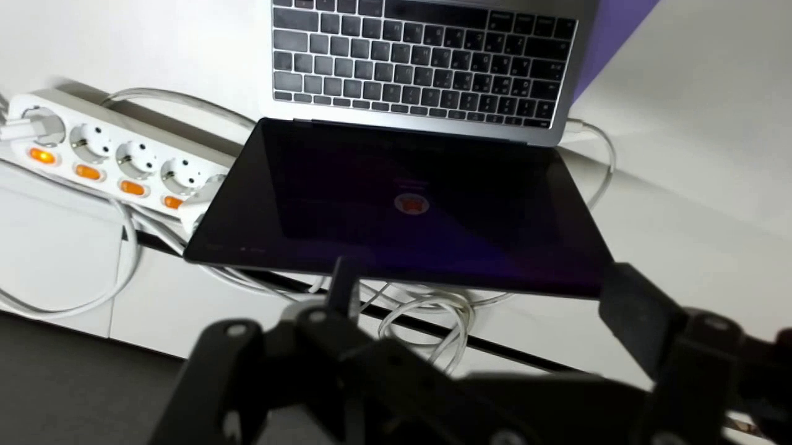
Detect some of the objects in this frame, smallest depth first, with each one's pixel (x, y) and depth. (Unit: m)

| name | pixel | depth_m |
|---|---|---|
| white power plug | [41, 125] | 0.402 |
| white power plug | [190, 213] | 0.408 |
| silver laptop | [509, 70] | 0.432 |
| white power strip | [121, 157] | 0.440 |
| white cable | [573, 125] | 0.455 |
| white cable | [239, 120] | 0.458 |
| white cable | [80, 191] | 0.497 |
| white cable | [424, 299] | 0.523 |
| white cable | [12, 304] | 0.560 |

